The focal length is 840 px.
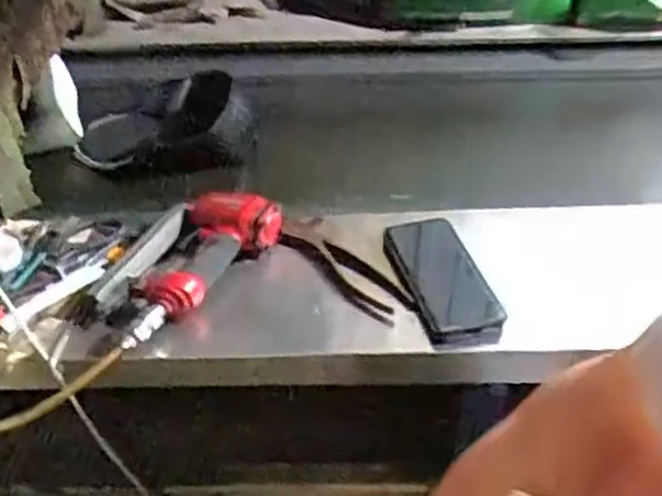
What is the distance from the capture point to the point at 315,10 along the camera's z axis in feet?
4.245

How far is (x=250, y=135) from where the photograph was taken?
3.931ft

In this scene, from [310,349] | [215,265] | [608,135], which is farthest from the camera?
[608,135]

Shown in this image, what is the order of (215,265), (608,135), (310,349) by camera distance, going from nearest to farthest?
(310,349), (215,265), (608,135)

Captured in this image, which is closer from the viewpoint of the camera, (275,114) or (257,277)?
(257,277)

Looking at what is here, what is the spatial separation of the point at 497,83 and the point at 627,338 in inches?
18.76

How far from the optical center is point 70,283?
0.899 meters

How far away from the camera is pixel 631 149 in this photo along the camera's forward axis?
120.2cm

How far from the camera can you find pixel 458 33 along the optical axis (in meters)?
1.271

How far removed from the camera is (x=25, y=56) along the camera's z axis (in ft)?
3.243

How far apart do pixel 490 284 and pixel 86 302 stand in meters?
0.437

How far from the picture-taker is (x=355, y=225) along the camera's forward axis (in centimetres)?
97.5

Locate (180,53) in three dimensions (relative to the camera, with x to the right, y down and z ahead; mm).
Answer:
(-225, -292, 1241)

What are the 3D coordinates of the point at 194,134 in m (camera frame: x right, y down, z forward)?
(-0.192, -0.160, 1.171)

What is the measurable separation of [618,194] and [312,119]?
453mm

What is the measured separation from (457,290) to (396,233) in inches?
3.82

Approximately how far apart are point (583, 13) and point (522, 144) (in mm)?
209

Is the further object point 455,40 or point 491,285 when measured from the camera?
point 455,40

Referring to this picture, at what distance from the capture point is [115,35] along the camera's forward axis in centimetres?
129.9

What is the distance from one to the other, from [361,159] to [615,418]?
0.886 meters

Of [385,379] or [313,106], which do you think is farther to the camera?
[313,106]

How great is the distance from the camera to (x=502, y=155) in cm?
122.2

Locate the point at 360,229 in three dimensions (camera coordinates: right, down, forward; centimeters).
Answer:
(3.4, -2.1, 97.1)
